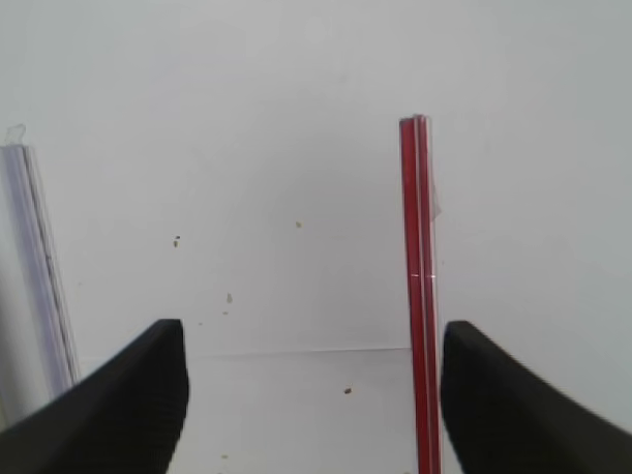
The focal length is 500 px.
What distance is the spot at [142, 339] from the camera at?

0.106 m

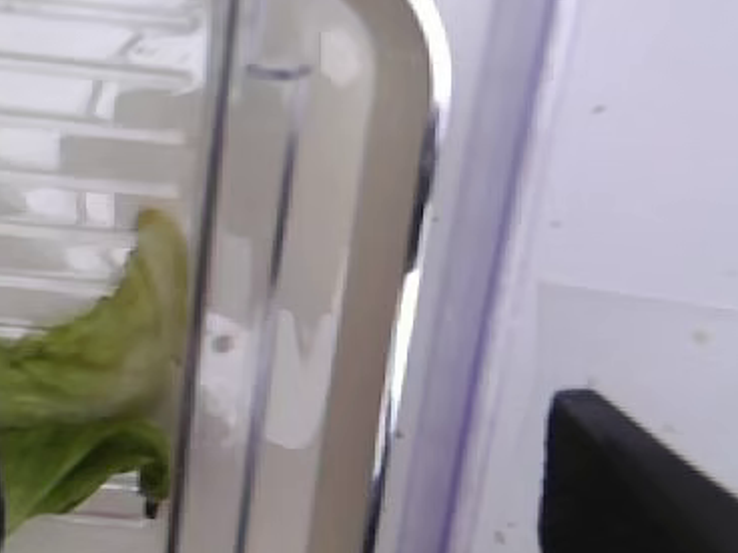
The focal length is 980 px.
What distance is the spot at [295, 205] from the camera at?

0.204 m

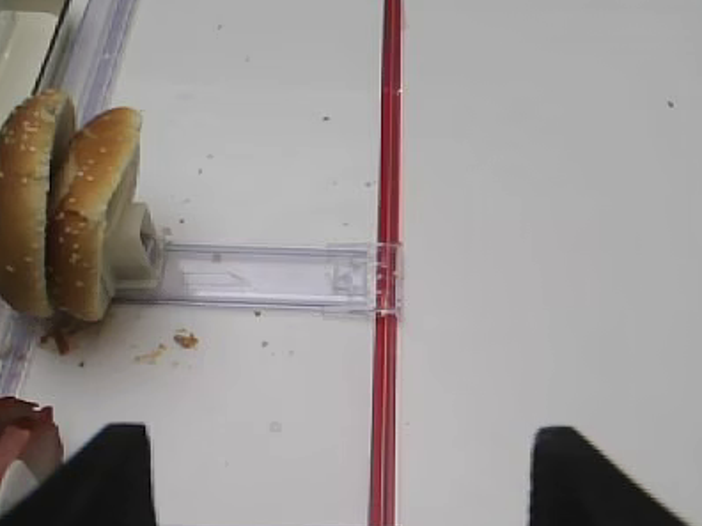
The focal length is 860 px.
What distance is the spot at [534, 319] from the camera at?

0.396 m

